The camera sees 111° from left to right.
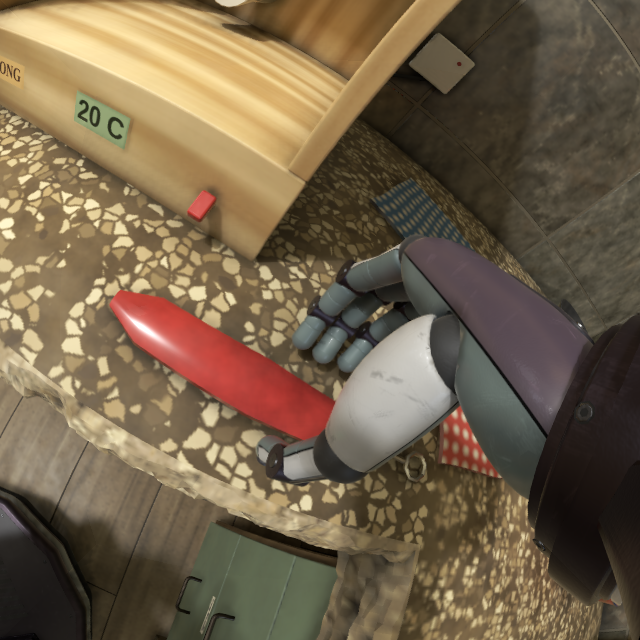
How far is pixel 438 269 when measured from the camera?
0.315ft

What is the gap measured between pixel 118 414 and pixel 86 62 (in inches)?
9.18

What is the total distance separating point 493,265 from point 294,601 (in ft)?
1.55

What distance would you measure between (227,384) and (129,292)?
0.258 feet

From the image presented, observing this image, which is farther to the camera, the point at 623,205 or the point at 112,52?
the point at 623,205

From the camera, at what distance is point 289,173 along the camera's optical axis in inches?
7.17

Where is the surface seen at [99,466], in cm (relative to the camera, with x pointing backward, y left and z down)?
(-76.3, 65.3, 43.4)

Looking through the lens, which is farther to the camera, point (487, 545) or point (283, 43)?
point (283, 43)

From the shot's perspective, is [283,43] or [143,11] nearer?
[143,11]

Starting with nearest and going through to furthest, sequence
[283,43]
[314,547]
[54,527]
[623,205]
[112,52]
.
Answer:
[112,52] → [283,43] → [623,205] → [54,527] → [314,547]

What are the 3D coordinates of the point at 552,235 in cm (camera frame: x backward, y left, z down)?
(-57.4, -49.9, -18.1)

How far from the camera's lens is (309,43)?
1.059 ft

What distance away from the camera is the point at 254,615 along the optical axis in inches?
14.59

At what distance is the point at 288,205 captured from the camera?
7.85 inches

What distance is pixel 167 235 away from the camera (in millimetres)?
216

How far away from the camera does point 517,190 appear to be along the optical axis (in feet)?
1.75

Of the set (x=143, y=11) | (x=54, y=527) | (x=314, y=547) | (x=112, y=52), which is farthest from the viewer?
(x=314, y=547)

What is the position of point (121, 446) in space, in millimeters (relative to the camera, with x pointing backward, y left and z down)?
(-145, 105, 67)

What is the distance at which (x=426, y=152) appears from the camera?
54.3 centimetres

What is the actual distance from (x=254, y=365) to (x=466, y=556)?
0.836 ft

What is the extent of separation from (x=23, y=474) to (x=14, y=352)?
94.4 centimetres

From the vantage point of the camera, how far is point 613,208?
467 millimetres

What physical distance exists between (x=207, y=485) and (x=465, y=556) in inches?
9.28
